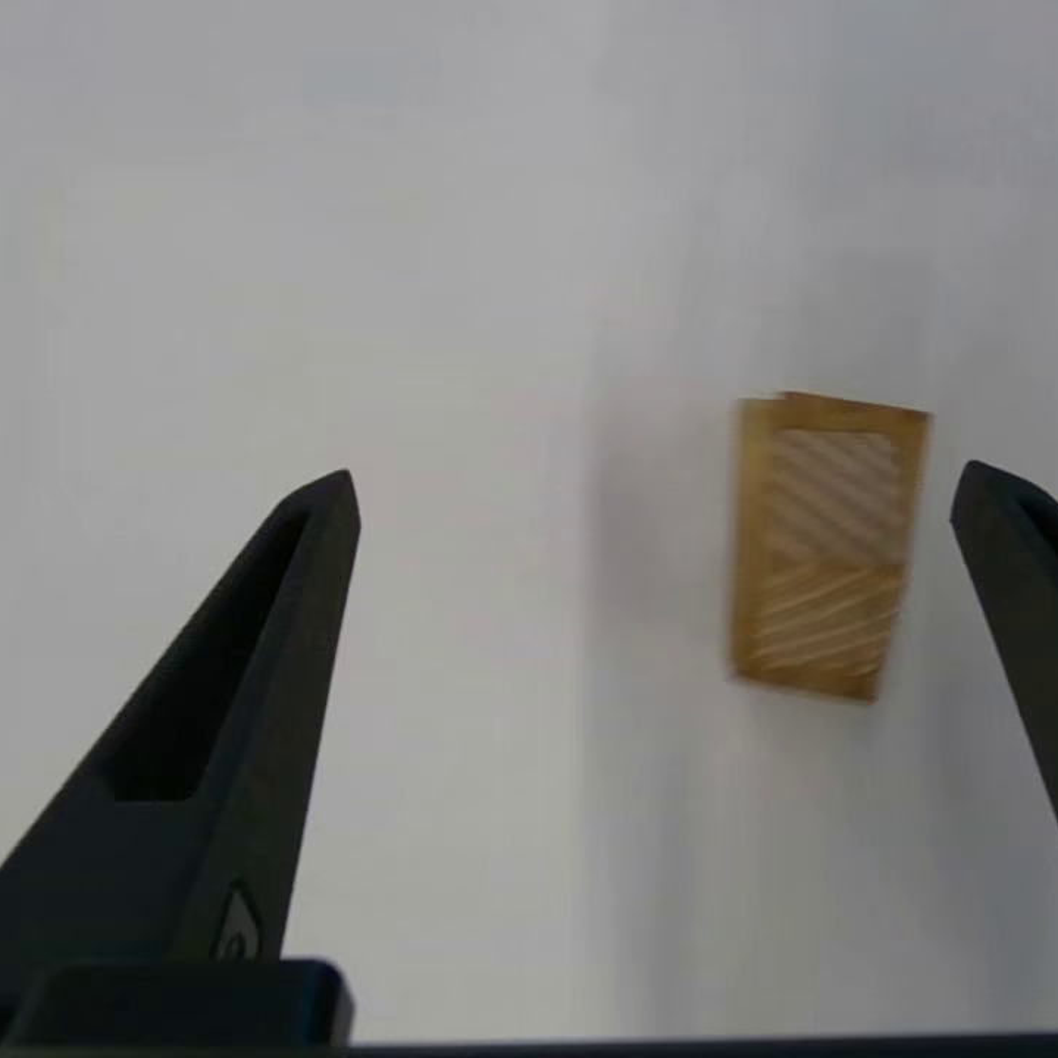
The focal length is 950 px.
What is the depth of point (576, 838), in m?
0.243
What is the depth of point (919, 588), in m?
0.229
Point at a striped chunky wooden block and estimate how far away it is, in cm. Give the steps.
Location: (829, 450)
Opposite edges: (795, 687), (838, 399)
Apparent span = √((838 - 795)² + (687 - 399)²) = 291 px
Actual span ≈ 6.3 cm
Distance = focal length × actual span / apparent span = 950 × 6.3 / 291 = 20.6 cm
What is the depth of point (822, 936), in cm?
23.9
